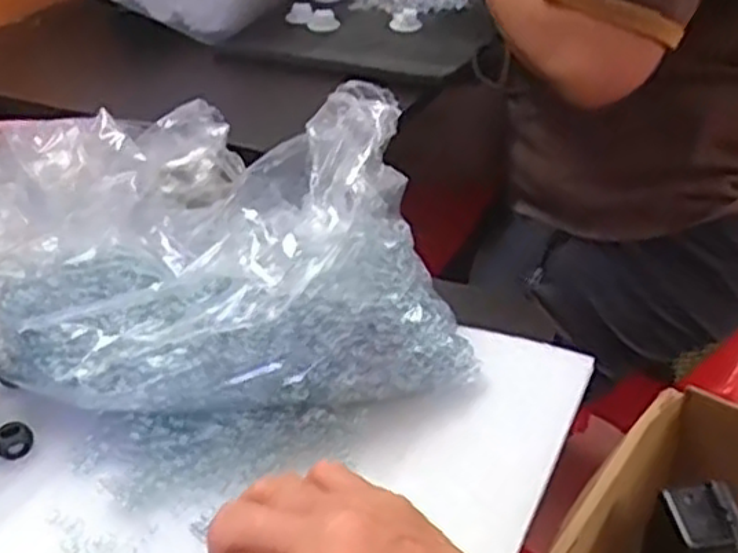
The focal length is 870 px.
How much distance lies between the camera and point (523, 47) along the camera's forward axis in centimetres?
72.9

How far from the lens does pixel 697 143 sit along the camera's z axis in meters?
0.699

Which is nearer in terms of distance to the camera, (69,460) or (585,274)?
(69,460)

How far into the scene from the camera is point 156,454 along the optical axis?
40.0cm

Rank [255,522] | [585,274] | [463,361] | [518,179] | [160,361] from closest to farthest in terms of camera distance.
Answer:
[255,522], [160,361], [463,361], [585,274], [518,179]

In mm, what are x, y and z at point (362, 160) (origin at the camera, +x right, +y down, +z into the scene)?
(-3, -55, 413)

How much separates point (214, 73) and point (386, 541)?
2.132 ft

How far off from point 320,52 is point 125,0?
230mm

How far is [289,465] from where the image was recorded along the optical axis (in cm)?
39.4

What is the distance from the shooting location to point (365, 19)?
88.5cm

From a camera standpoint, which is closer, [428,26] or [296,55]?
[296,55]

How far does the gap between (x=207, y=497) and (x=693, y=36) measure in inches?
23.01

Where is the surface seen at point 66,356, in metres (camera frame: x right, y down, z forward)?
(-0.143, 0.038, 0.411)

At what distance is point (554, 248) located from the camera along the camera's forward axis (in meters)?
0.759

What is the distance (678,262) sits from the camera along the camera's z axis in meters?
0.735

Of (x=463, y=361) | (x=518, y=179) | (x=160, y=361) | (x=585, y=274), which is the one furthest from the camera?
(x=518, y=179)

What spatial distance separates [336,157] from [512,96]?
397mm

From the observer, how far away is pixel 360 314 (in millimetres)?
407

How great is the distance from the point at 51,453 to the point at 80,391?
0.106ft

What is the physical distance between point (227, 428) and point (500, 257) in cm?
41.4

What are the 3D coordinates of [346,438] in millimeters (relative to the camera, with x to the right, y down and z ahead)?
(-11, 76, 409)

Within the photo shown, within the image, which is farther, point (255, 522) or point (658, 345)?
point (658, 345)

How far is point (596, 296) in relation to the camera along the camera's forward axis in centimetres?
73.8
